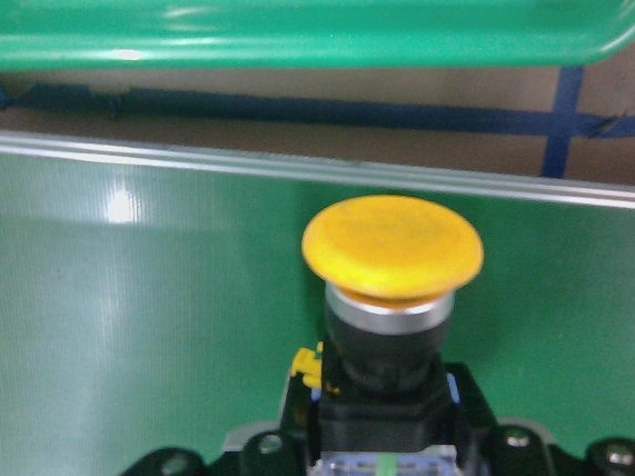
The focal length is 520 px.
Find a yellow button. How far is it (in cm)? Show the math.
Position in the image: (395, 248)
Edges: (303, 248), (482, 248)
Apparent size = 482 - 303 = 179 px
True size ≈ 4.4 cm
Depth = focal length * true size / apparent size = 520 * 4.4 / 179 = 12.8 cm
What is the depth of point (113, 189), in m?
0.147
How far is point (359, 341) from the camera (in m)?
0.124
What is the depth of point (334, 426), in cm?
12.7
